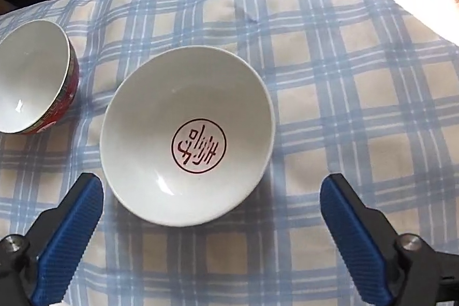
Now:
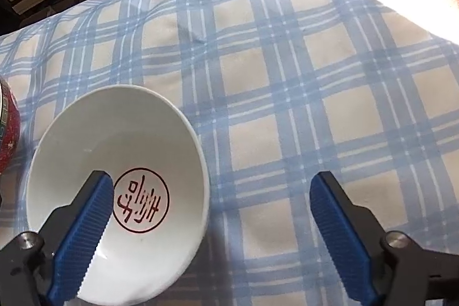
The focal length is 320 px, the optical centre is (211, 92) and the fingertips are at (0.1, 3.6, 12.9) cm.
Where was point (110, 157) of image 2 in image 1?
[176, 109]
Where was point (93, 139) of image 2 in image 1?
[164, 91]
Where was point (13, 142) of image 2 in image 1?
[73, 93]
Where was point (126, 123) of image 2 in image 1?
[197, 78]
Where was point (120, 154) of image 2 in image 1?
[185, 106]
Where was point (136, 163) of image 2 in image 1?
[198, 114]
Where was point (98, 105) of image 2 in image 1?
[174, 62]
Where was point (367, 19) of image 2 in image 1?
[390, 18]
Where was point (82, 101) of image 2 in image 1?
[158, 58]
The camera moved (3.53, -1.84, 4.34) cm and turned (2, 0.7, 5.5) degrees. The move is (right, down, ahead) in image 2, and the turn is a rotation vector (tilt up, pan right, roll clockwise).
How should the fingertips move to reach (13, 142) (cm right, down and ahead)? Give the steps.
Match in image 1: (73, 93)
Lens distortion: too large to triangulate
Depth by eye ~ 22.1 cm
Right of the camera ~ -16.1 cm
Down from the camera ~ 4.0 cm
Offset = (right, down, depth) - fingertips = (-16.1, 4.0, 22.1) - (0.1, 3.6, 12.9) = (-16.2, 0.4, 9.2) cm
Between the fingers? no
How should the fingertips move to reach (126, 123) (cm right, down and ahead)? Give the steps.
Match in image 1: (197, 78)
Lens distortion: small
Without the rotation = (197, 78) rotated by (-2, -0.7, -5.5) degrees = (192, 91)
Shift in x = 192 - 126 = 66 px
Pixels from centre = 192 - 211 = -19 px
Depth = (focal length * move right - pixels from centre * move ahead) / shift = (320 * 3.53 - (-19) * 4.34) / 66 = (1129.6 - (-82.46)) / 66 = 1212.06 / 66 = 18.4 cm
Right of the camera ~ -5.1 cm
Down from the camera ~ 1.8 cm
Offset = (right, down, depth) - fingertips = (-5.1, 1.8, 18.4) - (0.1, 3.6, 12.9) = (-5.2, -1.8, 5.5) cm
Between the fingers? no
